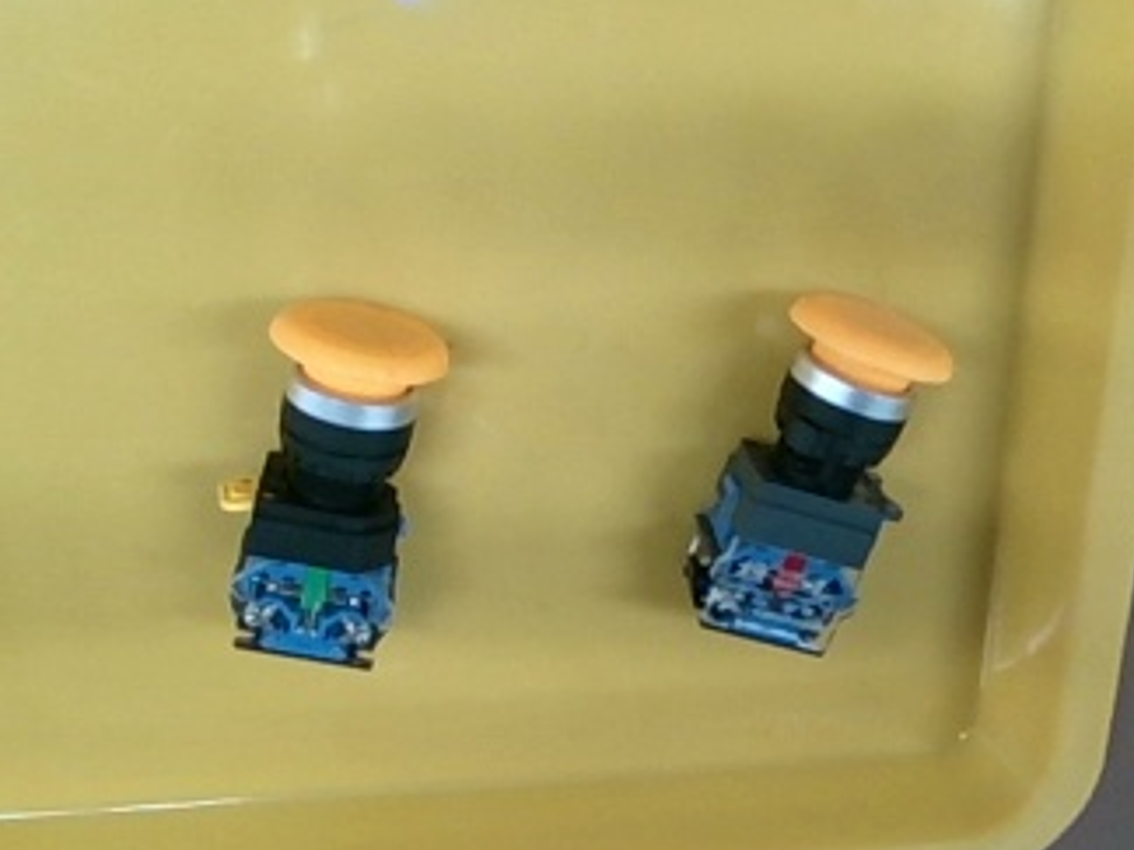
[request] how wide would u say the yellow cap at (365,351) is
[reply] ~3.7 cm
[request] Camera-to-yellow cap at (365,351) range?
[reply] ~28.6 cm
